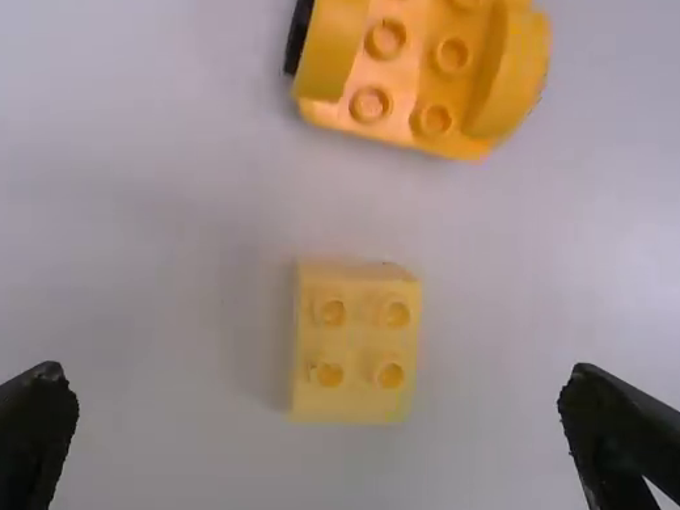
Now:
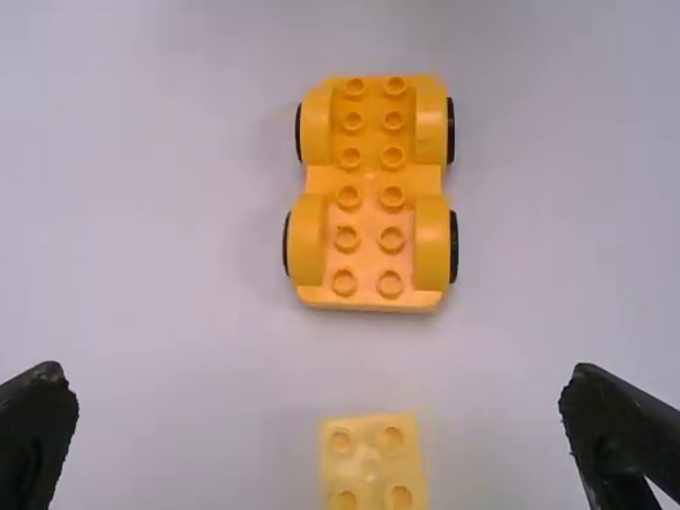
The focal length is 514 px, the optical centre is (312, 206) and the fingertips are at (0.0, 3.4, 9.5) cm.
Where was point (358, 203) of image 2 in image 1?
out of view
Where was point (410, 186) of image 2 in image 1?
out of view
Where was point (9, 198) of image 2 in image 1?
out of view
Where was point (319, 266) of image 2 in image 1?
[346, 78]
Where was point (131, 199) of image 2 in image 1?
out of view
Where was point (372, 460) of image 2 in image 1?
[367, 333]
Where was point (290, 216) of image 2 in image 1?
out of view
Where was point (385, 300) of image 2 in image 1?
[419, 141]
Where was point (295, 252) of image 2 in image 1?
[316, 50]
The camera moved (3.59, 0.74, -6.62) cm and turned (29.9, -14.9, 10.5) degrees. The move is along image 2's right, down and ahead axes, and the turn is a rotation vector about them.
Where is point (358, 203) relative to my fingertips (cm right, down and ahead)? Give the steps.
Match in image 1: out of view, so can't triangulate
Estimated depth ≈ 18.7 cm
Right of the camera = (x - centre x) · depth / focal length = (358 - 312) · 18.7 / 514 = 1.7 cm
Down from the camera = (y - centre y) · depth / focal length = (203 - 206) · 18.7 / 514 = -0.1 cm
From the fingertips = (right, down, depth) - fingertips = (1.7, -0.1, 18.7) - (0.0, 3.4, 9.5) = (1.7, -3.5, 9.2) cm
Is that point where the fingertips would close? no
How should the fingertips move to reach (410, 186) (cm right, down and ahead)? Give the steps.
Match in image 1: out of view, so can't triangulate
Estimated depth ≈ 18.8 cm
Right of the camera = (x - centre x) · depth / focal length = (410 - 312) · 18.8 / 514 = 3.6 cm
Down from the camera = (y - centre y) · depth / focal length = (186 - 206) · 18.8 / 514 = -0.7 cm
From the fingertips = (right, down, depth) - fingertips = (3.6, -0.7, 18.8) - (0.0, 3.4, 9.5) = (3.6, -4.1, 9.3) cm
Is that point where the fingertips would close? no
